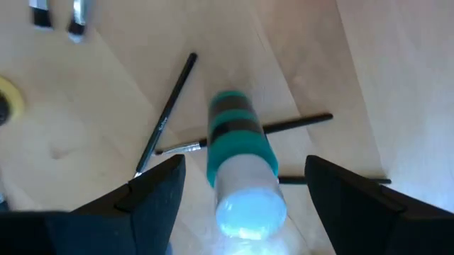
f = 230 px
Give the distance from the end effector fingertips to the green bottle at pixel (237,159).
1.5 cm.

